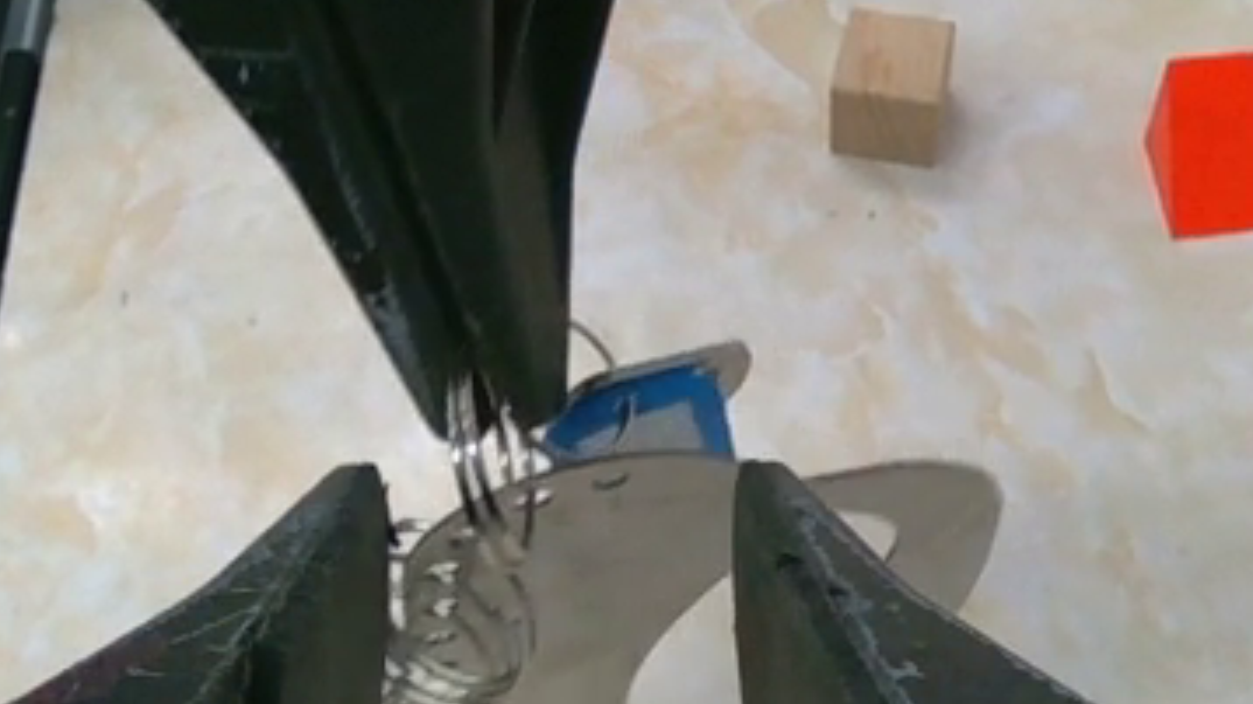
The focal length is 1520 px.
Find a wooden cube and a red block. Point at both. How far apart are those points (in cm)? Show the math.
Wooden cube: at (894, 54), depth ≈ 41.6 cm
Red block: at (1205, 127), depth ≈ 40.2 cm
Difference in the image plane ≈ 8.3 cm
Depth difference = 41.6 - 40.2 = 1.4 cm
Straight-line distance = √(difference in the image plane² + depth difference²) = √(8.3² + 1.4²) = 8.4 cm
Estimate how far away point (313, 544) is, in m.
0.12
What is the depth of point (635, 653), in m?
0.20
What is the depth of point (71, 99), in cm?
48.3
